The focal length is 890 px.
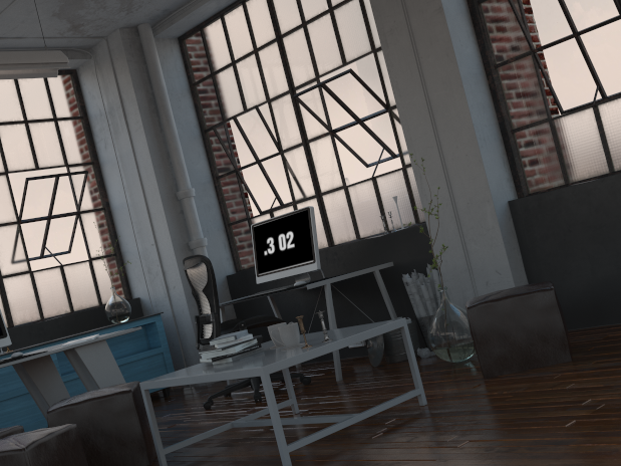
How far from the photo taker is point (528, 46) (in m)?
5.92

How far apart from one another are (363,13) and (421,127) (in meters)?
1.16

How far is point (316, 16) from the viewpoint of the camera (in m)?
7.12

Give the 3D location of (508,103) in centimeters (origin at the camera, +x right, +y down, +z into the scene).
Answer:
(132, -86, 608)

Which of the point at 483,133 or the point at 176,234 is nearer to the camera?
the point at 483,133

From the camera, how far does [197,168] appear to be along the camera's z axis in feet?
26.8

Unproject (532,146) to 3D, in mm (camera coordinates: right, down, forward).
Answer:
(1459, -572, 6010)

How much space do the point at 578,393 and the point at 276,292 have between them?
2.79 meters

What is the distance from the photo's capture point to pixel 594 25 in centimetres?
559

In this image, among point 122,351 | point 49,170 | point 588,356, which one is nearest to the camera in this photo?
point 588,356

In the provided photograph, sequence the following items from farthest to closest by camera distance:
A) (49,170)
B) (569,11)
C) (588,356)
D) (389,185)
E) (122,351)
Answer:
1. (49,170)
2. (122,351)
3. (389,185)
4. (569,11)
5. (588,356)

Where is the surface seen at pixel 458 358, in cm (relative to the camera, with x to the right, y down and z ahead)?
(91, 77, 551)

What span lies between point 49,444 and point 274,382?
3.30 meters

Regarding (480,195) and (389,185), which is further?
(389,185)

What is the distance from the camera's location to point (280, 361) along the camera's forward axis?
3.87 meters

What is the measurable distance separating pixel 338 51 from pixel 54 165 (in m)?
2.91

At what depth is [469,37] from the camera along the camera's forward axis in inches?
239

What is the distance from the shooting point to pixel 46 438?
3.64m

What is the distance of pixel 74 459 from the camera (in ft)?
12.4

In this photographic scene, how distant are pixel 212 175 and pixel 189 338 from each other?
1548 mm

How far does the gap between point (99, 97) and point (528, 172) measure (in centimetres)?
414

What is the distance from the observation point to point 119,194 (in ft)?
27.1
